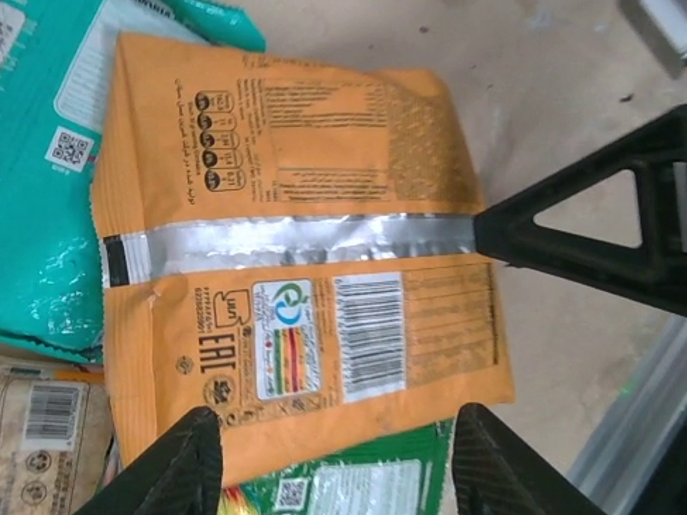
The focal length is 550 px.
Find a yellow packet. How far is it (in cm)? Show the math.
Pixel: (299, 287)
Opposite edges: (257, 56), (321, 454)
Apparent size = √((321 − 257)² + (454 − 56)²) = 403 px
True size ≈ 14.3 cm
Distance from the camera = focal length × true size ÷ apparent size = 550 × 14.3 ÷ 403 = 19.5 cm
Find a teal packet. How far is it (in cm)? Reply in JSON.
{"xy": [7, 9], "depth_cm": 18.2}
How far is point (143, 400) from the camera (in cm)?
16.3
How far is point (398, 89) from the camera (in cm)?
21.9
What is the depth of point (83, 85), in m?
0.189
